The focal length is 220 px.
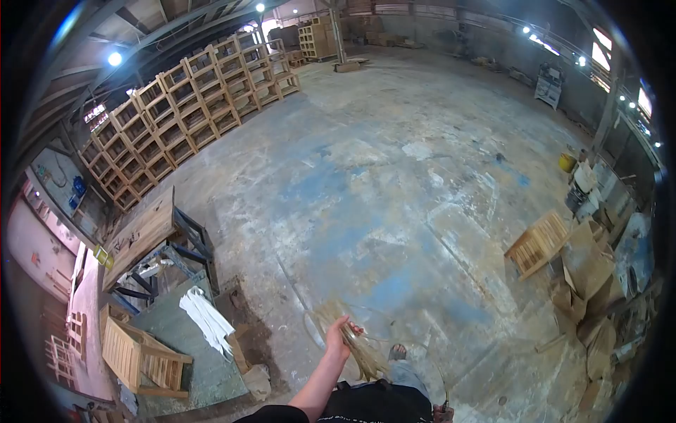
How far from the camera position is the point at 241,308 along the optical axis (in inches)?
58.65

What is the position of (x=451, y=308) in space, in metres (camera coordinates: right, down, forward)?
(0.803, 0.616, 1.292)

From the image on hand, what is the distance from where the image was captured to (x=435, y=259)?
1574mm

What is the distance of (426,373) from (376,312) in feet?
1.859

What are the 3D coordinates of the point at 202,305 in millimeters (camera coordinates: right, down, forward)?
(-831, 514, 1074)

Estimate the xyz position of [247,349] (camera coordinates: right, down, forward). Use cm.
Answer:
(-66.0, 93.5, 128.0)

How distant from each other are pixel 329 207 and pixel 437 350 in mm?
1521

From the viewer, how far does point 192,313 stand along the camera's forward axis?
1.040 m

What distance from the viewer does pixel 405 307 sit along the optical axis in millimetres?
1375

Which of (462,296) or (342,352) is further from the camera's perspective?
(462,296)

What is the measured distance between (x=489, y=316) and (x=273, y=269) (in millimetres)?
1721

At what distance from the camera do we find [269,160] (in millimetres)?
2537

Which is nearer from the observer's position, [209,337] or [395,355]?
[209,337]

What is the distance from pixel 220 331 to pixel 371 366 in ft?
3.008

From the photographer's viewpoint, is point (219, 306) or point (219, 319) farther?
point (219, 306)

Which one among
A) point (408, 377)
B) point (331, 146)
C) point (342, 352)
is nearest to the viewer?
point (342, 352)

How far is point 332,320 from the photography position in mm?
531

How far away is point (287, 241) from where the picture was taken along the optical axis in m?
1.828

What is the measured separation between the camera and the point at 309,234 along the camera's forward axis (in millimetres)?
1878

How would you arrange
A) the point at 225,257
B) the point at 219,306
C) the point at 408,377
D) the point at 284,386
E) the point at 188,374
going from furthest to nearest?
the point at 225,257 > the point at 219,306 > the point at 284,386 > the point at 188,374 > the point at 408,377

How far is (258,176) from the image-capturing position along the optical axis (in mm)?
2377

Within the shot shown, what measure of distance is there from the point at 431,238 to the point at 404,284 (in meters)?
0.475

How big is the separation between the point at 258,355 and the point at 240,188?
177.3cm
